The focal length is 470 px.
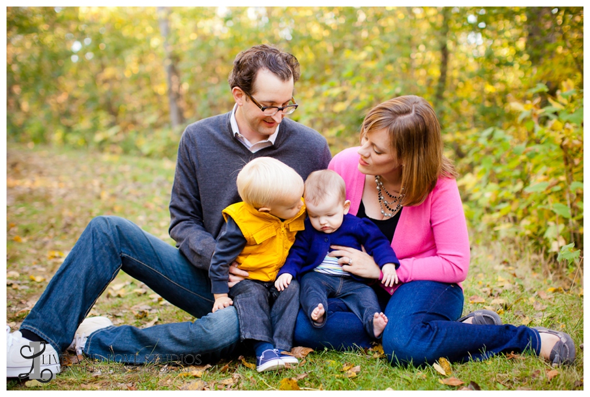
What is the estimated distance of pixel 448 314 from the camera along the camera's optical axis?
255 cm

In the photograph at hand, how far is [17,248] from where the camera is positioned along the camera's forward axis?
188 inches

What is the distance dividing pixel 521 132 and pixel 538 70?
4.12 feet

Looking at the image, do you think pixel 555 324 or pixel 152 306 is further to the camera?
pixel 152 306

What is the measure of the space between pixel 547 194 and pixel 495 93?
8.83ft

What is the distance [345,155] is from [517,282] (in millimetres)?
1773

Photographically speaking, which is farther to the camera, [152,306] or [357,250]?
[152,306]

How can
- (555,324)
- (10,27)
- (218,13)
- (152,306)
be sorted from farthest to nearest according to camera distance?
(218,13) → (10,27) → (152,306) → (555,324)

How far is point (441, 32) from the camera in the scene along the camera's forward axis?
6.19m

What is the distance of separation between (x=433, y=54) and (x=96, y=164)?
727 cm

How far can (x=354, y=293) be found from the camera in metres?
2.61

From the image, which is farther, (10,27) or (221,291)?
(10,27)

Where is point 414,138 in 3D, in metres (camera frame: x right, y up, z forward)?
(0.63, 0.32, 2.49)

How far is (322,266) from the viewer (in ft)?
8.71

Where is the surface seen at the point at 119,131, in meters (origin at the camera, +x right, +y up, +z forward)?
(-5.23, 1.99, 14.15)

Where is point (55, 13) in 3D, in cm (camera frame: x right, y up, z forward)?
(-572, 442, 1130)

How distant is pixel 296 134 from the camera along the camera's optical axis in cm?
291

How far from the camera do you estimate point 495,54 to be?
6000 millimetres

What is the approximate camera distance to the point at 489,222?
15.9 ft

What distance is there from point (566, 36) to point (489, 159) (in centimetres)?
144

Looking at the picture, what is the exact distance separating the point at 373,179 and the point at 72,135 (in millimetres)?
13125

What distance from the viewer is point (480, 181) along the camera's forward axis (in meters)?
5.39

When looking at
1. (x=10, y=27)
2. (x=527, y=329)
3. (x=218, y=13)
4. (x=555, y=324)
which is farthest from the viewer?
(x=218, y=13)
